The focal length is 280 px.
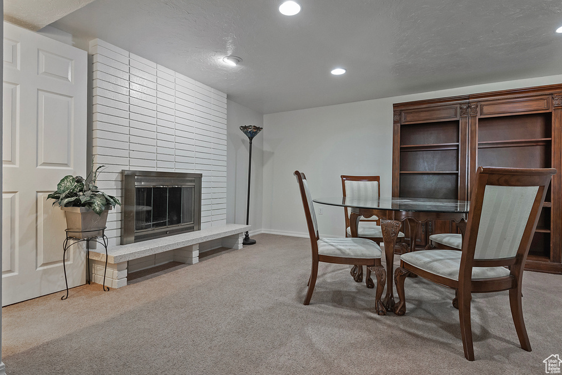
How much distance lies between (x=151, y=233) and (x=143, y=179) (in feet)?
1.94

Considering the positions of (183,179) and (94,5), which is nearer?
(94,5)

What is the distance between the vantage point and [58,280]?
2319 millimetres

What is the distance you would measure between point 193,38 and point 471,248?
8.56 feet

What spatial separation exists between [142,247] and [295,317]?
1610mm

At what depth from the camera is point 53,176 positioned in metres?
2.29

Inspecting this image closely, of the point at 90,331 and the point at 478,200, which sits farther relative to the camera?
the point at 90,331

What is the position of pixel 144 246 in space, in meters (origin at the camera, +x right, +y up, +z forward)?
(-1.30, -0.56, 2.68)

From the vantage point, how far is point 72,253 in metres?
2.41

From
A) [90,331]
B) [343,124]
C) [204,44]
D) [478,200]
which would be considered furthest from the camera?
[343,124]

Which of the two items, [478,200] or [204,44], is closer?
[478,200]

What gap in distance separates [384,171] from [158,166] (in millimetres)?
3118

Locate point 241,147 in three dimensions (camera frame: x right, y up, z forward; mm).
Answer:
(-659, 659, 4651)

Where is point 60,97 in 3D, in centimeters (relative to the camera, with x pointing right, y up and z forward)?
(-182, 74, 234)

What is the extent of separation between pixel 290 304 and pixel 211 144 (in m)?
2.52

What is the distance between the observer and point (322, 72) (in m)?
3.26

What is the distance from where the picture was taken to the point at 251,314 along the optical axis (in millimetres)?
1910

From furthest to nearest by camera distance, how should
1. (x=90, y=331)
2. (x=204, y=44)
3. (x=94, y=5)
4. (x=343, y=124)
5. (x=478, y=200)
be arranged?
(x=343, y=124) → (x=204, y=44) → (x=94, y=5) → (x=90, y=331) → (x=478, y=200)

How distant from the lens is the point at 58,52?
90.5 inches

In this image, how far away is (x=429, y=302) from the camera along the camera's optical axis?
2.11 m

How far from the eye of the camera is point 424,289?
2.39 metres

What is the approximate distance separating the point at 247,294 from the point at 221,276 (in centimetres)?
52

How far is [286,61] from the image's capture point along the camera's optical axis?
9.77ft
